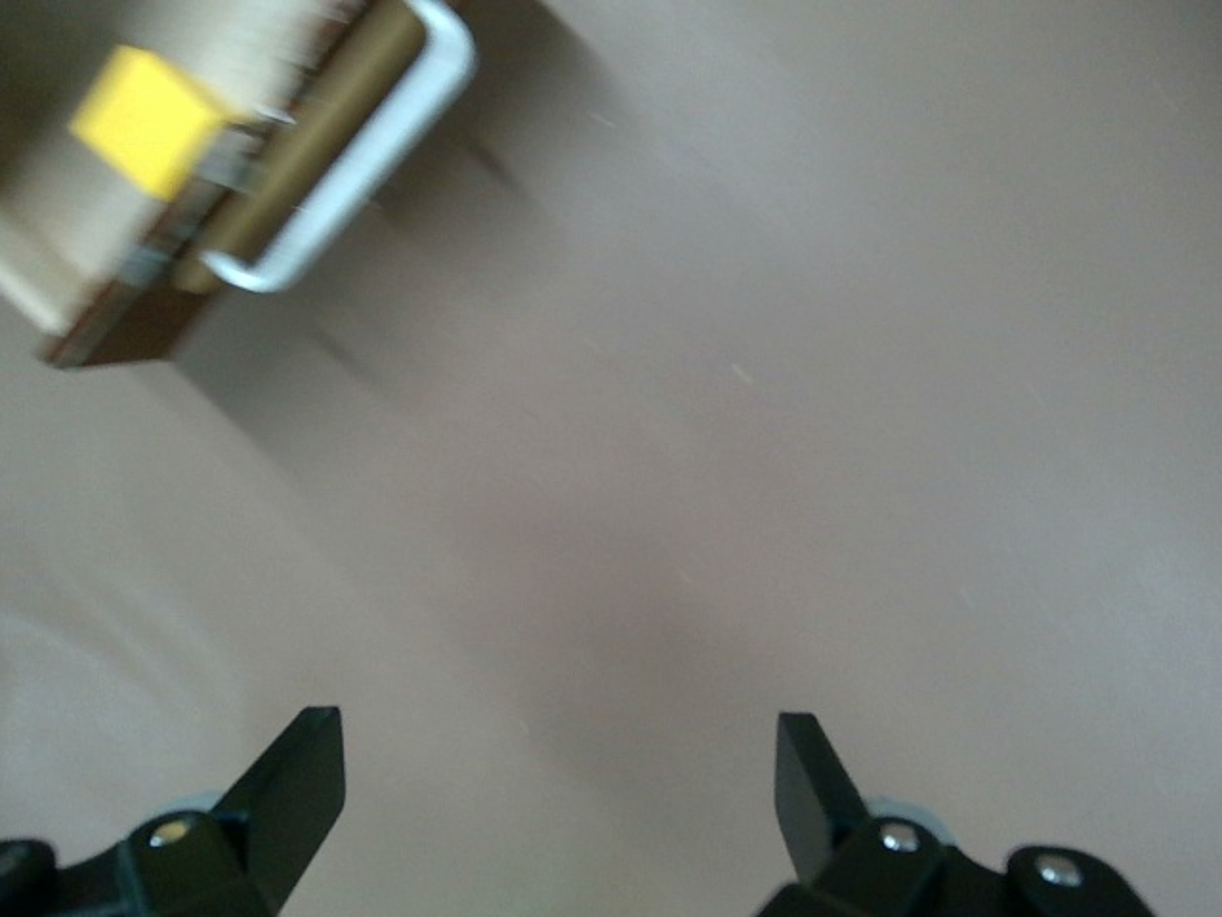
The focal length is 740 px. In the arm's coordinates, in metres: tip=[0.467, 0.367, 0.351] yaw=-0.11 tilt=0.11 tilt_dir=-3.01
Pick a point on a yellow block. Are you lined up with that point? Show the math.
Yellow block: pixel (146, 115)
Going straight down, the gripper lands at: (650, 474)
Error right in the picture ~ -0.225 m
Error up in the picture ~ 0.196 m
Picture right, in the arm's axes = (cos(yaw), sin(yaw)) = (cos(-0.11), sin(-0.11)) = (0.994, -0.110)
Picture up, in the arm's axes = (-sin(yaw), cos(yaw)) = (0.110, 0.994)
Move = error right * picture right + error up * picture up = -0.225 * (0.994, -0.110) + 0.196 * (0.110, 0.994) = (-0.202, 0.220) m
Target = tip + move = (0.467, 0.367) + (-0.202, 0.220) = (0.265, 0.587) m
Length of the move = sqrt((-0.202)**2 + 0.220**2) = 0.299 m
Lined up (within 0.02 m)? 0.299 >= 0.02, so no
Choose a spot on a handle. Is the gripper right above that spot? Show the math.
Handle: pixel (443, 67)
Going straight down, the gripper lands at: (650, 474)
Error right in the picture ~ -0.088 m
Error up in the picture ~ 0.218 m
Picture right, in the arm's axes = (cos(yaw), sin(yaw)) = (cos(-0.11), sin(-0.11)) = (0.994, -0.110)
Picture up, in the arm's axes = (-sin(yaw), cos(yaw)) = (0.110, 0.994)
Move = error right * picture right + error up * picture up = -0.088 * (0.994, -0.110) + 0.218 * (0.110, 0.994) = (-0.063, 0.226) m
Target = tip + move = (0.467, 0.367) + (-0.063, 0.226) = (0.404, 0.593) m
Length of the move = sqrt((-0.063)**2 + 0.226**2) = 0.235 m
Lined up (within 0.02 m)? 0.235 >= 0.02, so no
